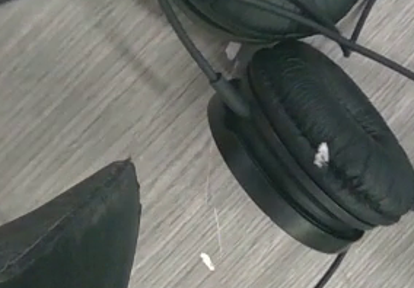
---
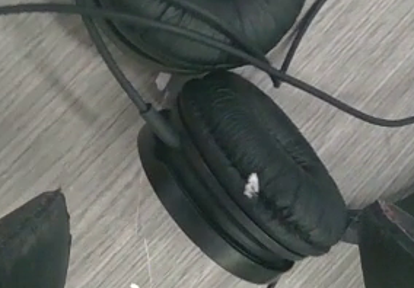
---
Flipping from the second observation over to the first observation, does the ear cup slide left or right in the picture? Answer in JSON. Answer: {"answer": "right"}
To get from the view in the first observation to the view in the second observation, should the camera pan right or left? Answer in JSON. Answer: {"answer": "right"}
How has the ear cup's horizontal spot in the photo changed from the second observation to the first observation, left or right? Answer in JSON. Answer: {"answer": "right"}
